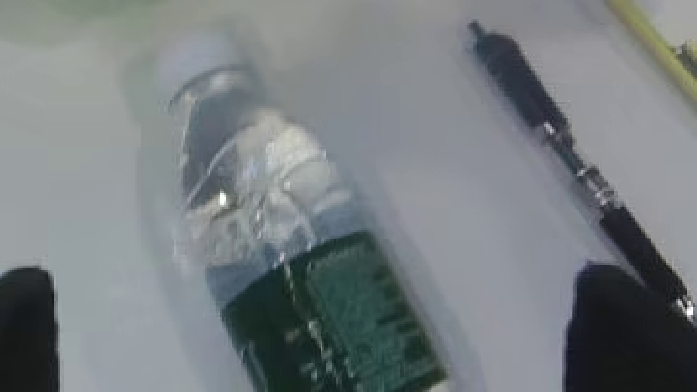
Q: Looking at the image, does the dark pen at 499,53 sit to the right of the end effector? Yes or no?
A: Yes
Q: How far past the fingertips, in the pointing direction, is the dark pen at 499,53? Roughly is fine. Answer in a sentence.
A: To be level with the dark pen at 499,53, the gripper must still advance 0.26 metres.
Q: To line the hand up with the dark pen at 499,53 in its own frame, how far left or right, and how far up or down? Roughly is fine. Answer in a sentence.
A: The alignment correction needed for the dark pen at 499,53 in the gripper frame is 0.08 metres to the right and 0.05 metres down.
